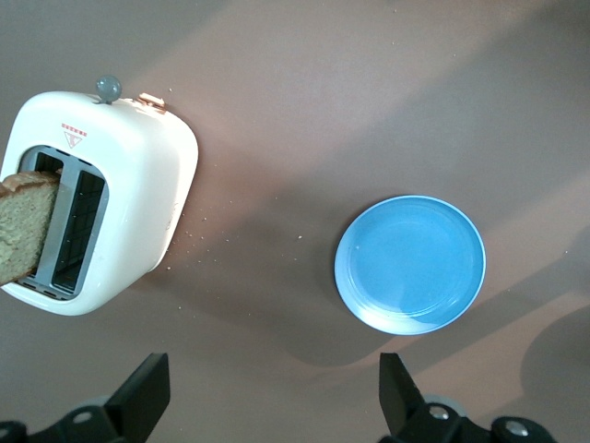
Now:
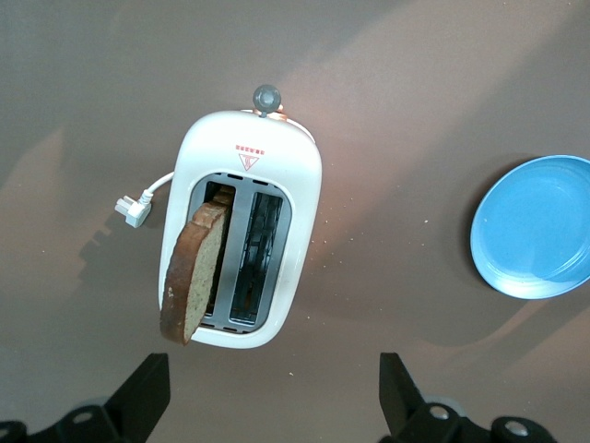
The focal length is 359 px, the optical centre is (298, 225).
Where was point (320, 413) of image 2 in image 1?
[183, 404]
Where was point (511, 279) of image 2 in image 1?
[377, 310]
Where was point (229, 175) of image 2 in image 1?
[57, 150]
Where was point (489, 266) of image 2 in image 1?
[357, 293]
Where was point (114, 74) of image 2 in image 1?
[24, 44]
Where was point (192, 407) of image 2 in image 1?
[62, 373]
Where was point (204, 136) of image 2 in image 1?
[35, 109]
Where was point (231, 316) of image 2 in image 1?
[54, 281]
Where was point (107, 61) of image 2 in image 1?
[18, 30]
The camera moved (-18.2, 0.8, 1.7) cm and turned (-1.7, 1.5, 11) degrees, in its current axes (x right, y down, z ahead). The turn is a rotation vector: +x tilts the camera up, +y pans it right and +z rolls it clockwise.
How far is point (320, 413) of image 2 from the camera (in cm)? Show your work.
Same point in image 1: (183, 404)
Lens distortion: small
Without the rotation = (183, 404) rotated by (1.7, -1.5, -11) degrees = (210, 411)
Disparity in x = 210 - 320 = -110 px
Pixels from centre = 210 - 298 = -88 px
Depth = (focal length * move right - pixels from centre * move ahead) / disparity = (359 * (-18.2) - (-88) * 1.7) / (-110) = (-6533.8 - (-149.6)) / (-110) = -6384.2 / (-110) = 58.0 cm
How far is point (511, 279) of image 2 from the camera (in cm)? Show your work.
Same point in image 1: (377, 310)
Lens distortion: small
Without the rotation = (377, 310) rotated by (1.7, -1.5, -11) degrees = (380, 283)
Disparity in x = 380 - 511 = -131 px
Pixels from centre = 380 - 298 = 82 px
Depth = (focal length * move right - pixels from centre * move ahead) / disparity = (359 * (-18.2) - 82 * 1.7) / (-131) = (-6533.8 - 139.4) / (-131) = -6673.2 / (-131) = 50.9 cm
